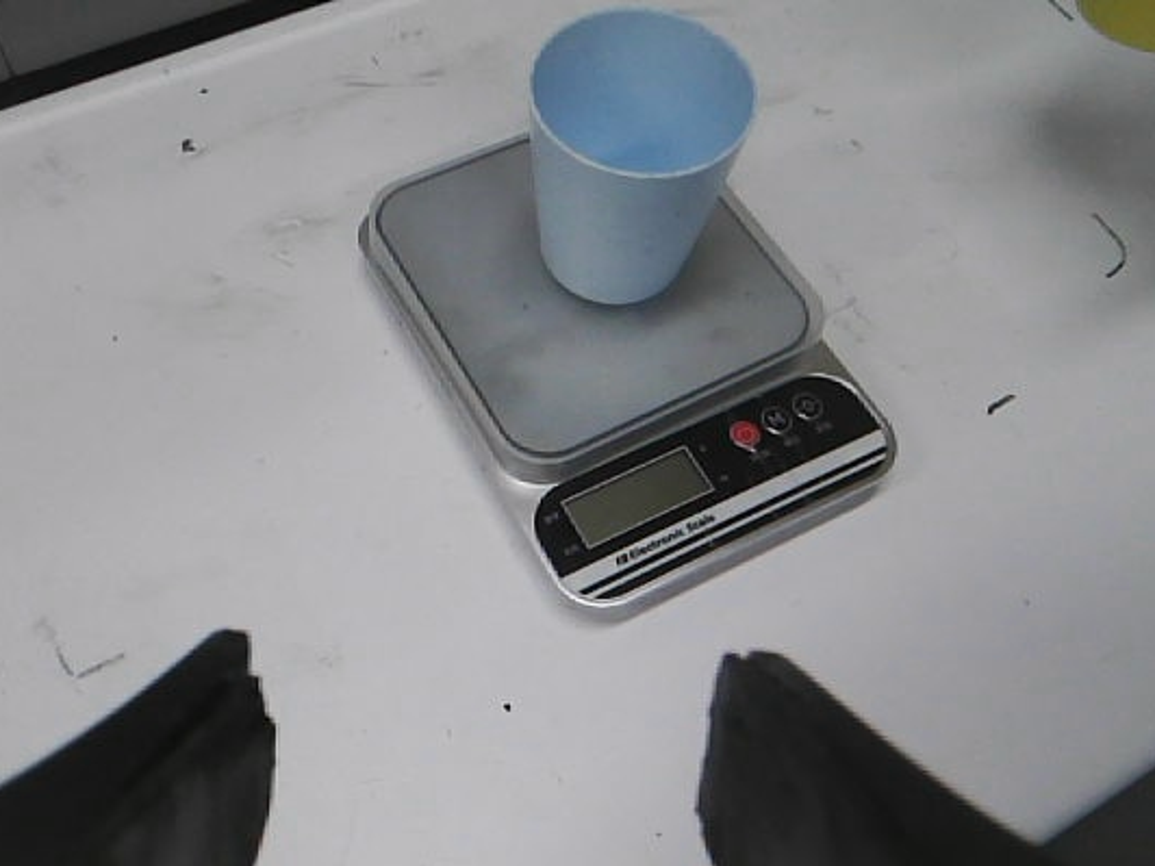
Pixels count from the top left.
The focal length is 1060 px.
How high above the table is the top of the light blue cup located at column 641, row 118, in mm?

approx. 122mm

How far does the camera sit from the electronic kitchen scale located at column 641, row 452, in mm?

approx. 399mm

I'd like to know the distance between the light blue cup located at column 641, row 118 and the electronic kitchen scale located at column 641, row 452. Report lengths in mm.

approx. 123mm

